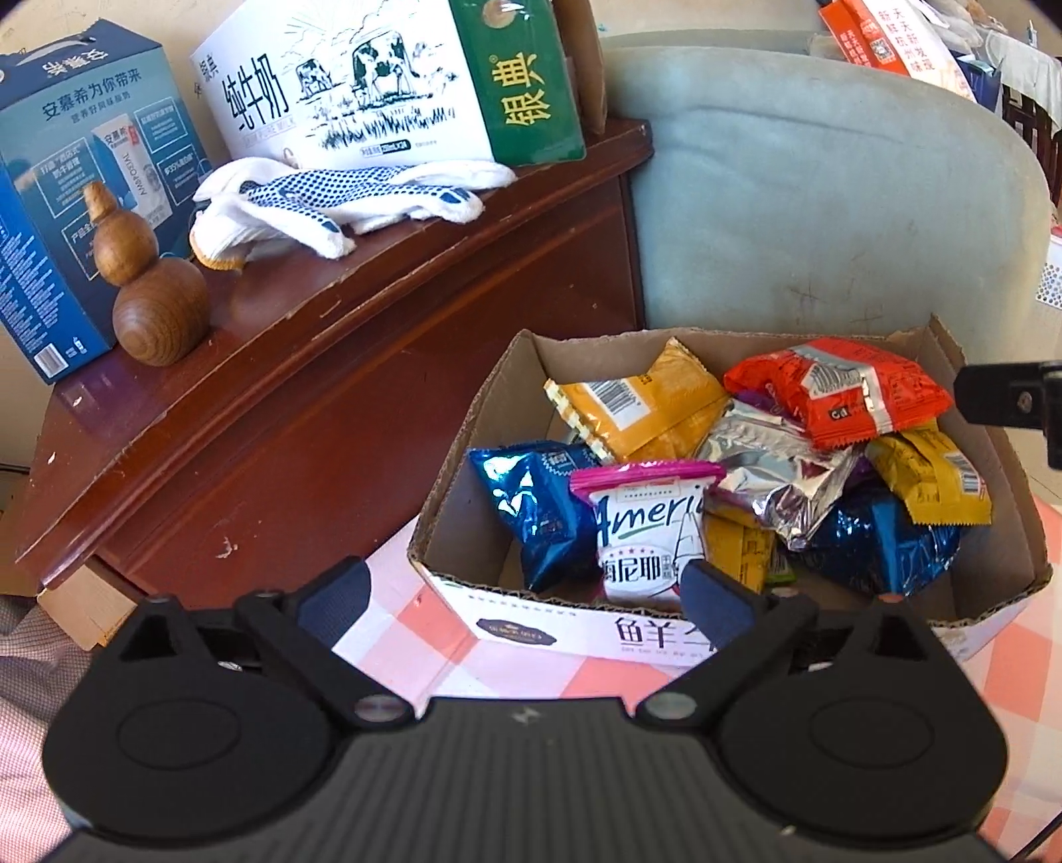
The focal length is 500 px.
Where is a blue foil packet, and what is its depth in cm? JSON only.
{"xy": [525, 477], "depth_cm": 24.2}
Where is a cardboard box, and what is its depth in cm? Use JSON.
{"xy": [458, 540], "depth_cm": 23.7}
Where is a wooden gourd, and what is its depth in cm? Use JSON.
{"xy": [160, 316], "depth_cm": 17.9}
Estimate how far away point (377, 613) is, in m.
0.284
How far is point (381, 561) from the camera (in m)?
0.311
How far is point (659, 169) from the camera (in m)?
0.322
